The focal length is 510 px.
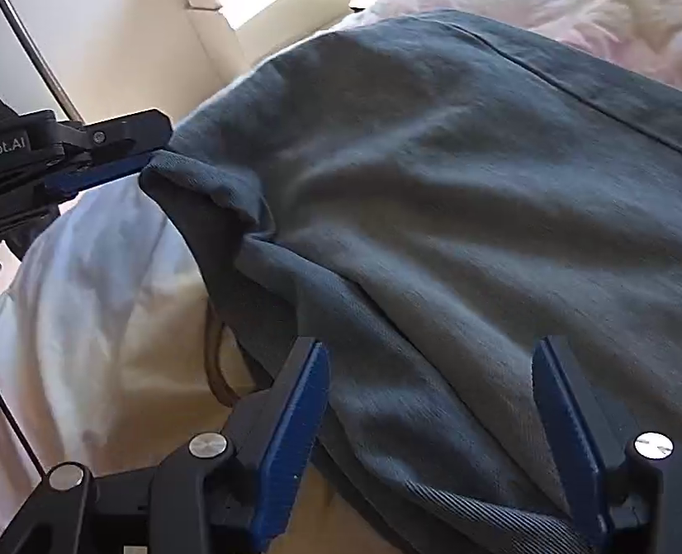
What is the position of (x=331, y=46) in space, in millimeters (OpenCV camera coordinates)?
(-9, -134, 277)

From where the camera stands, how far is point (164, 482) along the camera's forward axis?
7.3 cm

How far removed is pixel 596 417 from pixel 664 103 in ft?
0.646

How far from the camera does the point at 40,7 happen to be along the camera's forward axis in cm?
110.8

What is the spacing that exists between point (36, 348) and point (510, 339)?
14.73 inches

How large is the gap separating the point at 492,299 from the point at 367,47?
0.169 m

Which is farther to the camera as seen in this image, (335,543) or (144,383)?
(144,383)

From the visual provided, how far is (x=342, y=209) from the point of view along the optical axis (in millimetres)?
241

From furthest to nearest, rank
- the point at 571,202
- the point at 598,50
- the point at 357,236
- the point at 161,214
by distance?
the point at 161,214 > the point at 598,50 > the point at 357,236 > the point at 571,202

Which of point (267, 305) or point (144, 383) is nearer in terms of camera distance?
point (267, 305)

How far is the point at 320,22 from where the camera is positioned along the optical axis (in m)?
1.207

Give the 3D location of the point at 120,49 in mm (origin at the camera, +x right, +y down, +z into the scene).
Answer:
(-683, -641, 1292)

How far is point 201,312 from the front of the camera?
1.085 feet

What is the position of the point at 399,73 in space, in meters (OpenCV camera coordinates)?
(0.030, -0.110, 0.257)

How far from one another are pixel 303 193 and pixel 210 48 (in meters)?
1.335

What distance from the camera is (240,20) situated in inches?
43.52

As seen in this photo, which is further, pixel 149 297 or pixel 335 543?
pixel 149 297

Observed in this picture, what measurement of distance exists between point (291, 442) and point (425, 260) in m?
0.130

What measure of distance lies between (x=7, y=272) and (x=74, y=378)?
1.018m

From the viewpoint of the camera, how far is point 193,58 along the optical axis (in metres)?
1.426

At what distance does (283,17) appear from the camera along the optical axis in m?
1.152

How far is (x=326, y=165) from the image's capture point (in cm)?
25.2

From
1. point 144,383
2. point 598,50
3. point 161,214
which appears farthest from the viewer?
point 161,214
